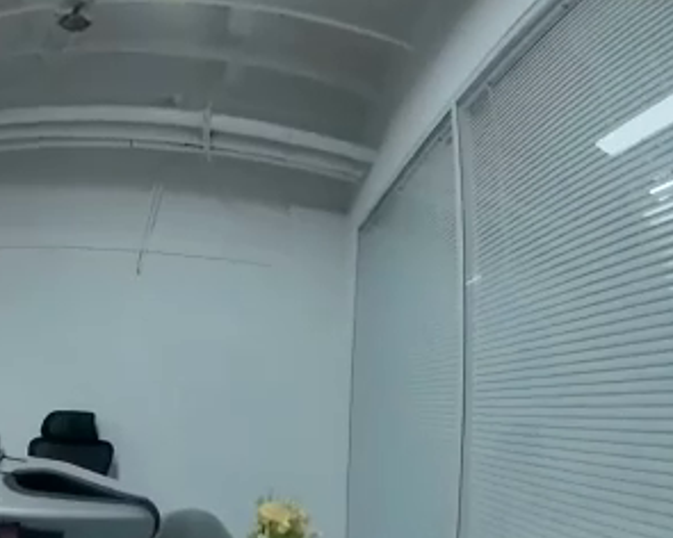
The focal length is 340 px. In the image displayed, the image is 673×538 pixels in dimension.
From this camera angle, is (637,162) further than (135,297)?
No

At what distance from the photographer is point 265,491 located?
5.523ft

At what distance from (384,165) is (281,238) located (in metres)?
0.831

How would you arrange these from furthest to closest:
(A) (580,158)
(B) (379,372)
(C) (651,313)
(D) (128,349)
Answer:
(D) (128,349), (B) (379,372), (A) (580,158), (C) (651,313)

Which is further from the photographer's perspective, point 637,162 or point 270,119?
point 270,119

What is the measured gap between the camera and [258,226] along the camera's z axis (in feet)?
7.861

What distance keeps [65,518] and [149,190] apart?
2.578 meters

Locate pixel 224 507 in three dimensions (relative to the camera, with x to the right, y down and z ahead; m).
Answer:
(-0.687, 1.300, 1.602)

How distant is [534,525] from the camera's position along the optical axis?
530mm

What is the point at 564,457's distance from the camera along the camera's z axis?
535mm

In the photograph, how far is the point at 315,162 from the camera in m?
2.205

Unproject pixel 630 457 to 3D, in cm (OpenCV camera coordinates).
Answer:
(51.2, 28.4, 40.5)

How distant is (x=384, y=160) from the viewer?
2010 millimetres

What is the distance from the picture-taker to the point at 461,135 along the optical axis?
4.094ft

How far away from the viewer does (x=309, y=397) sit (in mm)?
1968

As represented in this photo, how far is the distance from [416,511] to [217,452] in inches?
49.77

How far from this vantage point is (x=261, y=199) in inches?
98.07

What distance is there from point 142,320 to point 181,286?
0.312 m

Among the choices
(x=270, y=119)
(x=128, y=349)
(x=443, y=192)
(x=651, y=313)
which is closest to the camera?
(x=651, y=313)

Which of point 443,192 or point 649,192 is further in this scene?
point 443,192

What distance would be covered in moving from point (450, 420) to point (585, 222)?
0.664 meters

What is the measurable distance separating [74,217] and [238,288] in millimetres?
1248

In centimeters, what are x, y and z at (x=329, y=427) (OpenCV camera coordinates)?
(-5.5, 93.6, 190.9)
